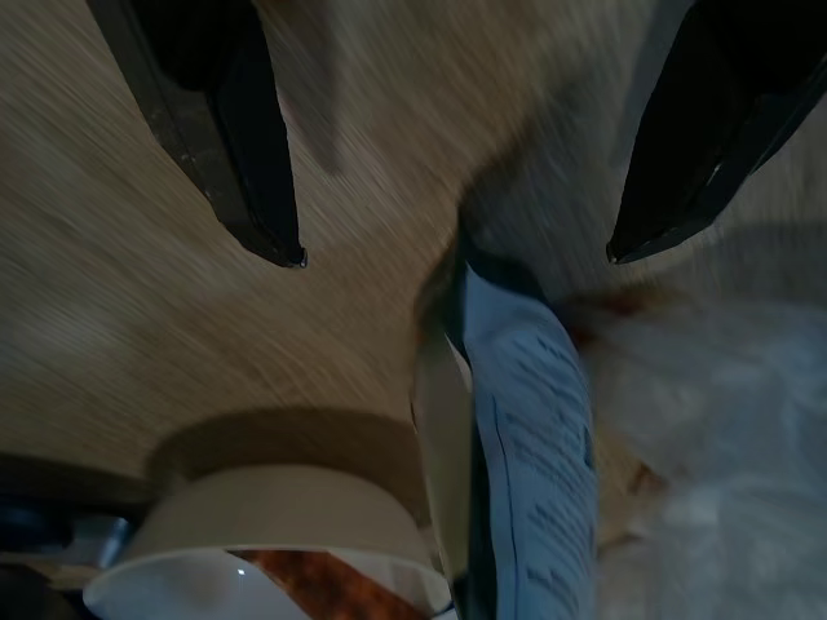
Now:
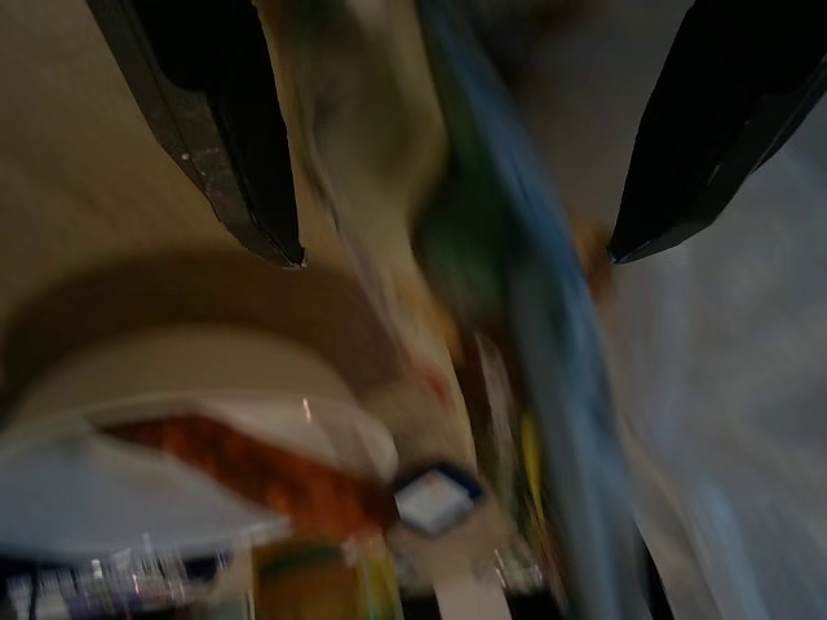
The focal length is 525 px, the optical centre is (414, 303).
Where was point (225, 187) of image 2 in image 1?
on the gripper
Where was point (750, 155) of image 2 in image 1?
on the gripper
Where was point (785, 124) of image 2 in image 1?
on the gripper
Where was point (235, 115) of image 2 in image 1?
on the gripper
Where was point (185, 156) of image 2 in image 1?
on the gripper
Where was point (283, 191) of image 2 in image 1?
on the gripper
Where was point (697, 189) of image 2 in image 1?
on the gripper
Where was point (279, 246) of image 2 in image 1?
on the gripper
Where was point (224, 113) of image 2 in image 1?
on the gripper
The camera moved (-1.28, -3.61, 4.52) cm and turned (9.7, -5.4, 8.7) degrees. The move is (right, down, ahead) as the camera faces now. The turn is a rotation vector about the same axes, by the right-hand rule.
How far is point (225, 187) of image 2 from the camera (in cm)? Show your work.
Match in image 1: it moves with the camera, so can't triangulate
Depth ≈ 7.0 cm
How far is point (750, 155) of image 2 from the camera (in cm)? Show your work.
Match in image 1: it moves with the camera, so can't triangulate
Depth ≈ 7.0 cm
